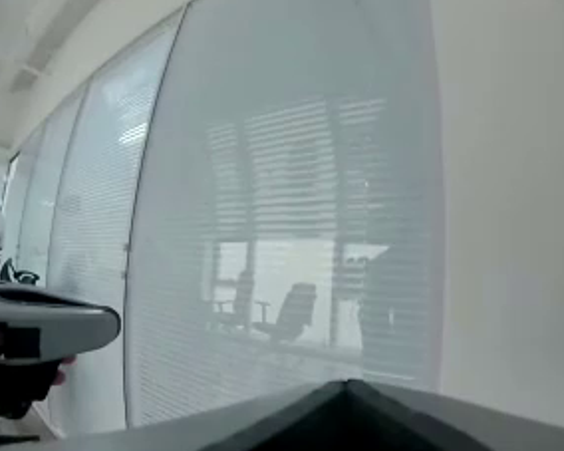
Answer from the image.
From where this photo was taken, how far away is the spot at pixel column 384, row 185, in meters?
0.625
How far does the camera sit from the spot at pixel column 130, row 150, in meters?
1.280
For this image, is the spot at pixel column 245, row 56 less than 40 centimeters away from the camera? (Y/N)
N
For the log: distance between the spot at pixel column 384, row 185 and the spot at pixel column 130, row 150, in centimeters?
113.5
